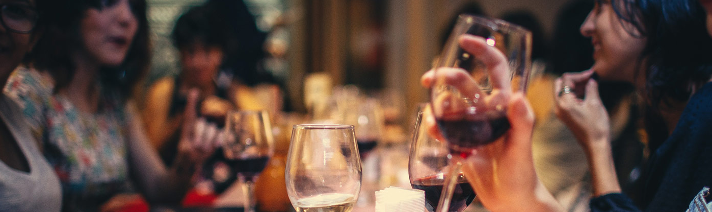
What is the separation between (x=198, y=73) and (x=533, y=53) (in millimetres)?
2164

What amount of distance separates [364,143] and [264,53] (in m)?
4.85

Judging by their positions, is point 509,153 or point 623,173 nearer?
point 509,153

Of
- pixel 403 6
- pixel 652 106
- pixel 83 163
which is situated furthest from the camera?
pixel 403 6

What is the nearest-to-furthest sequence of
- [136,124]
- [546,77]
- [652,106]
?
[652,106]
[136,124]
[546,77]

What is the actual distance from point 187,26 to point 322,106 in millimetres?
1119

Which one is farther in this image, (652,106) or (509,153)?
(652,106)

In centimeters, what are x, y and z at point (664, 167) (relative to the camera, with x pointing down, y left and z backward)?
(13, -63, -86)

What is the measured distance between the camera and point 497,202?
70 centimetres

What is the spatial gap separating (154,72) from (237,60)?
42.7 inches

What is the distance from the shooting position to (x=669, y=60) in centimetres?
97

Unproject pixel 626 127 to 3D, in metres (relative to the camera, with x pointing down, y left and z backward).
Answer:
(0.09, -1.16, -1.80)

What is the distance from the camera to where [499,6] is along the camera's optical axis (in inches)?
174

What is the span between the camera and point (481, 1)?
447 centimetres

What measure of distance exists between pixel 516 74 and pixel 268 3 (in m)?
5.88

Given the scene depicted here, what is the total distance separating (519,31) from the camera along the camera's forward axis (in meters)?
0.52

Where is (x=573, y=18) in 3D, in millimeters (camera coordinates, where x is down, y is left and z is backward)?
(-443, -1099, -2124)

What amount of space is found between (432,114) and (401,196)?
0.15 meters

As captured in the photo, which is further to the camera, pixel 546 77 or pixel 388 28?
pixel 388 28

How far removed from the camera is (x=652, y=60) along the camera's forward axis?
1020mm

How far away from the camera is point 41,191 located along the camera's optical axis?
85cm

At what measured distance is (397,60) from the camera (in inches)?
213

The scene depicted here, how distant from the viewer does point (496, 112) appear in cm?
53
